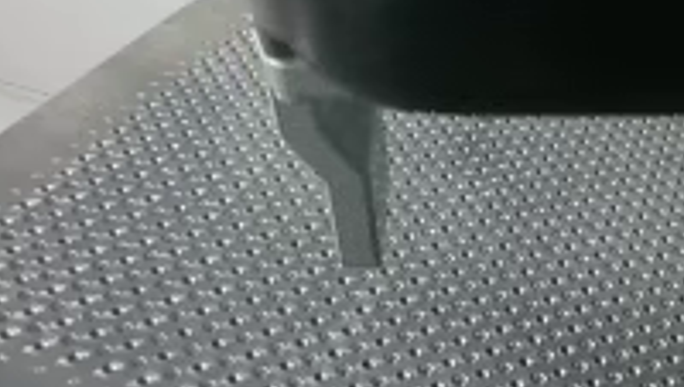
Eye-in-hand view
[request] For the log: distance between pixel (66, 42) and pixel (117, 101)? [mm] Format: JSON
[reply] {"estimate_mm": 1255}
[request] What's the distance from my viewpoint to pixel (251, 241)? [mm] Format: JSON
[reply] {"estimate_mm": 654}
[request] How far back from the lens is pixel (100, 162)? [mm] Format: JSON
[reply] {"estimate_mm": 713}
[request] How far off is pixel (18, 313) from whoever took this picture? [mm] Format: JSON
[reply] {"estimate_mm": 589}
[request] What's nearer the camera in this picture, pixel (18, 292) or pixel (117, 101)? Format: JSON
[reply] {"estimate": "pixel (18, 292)"}
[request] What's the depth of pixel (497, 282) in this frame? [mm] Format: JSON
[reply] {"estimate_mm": 639}
